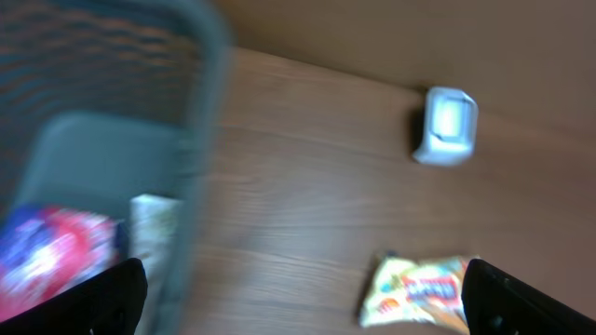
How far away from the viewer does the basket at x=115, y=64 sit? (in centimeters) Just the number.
34.9
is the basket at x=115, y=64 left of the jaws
Yes.
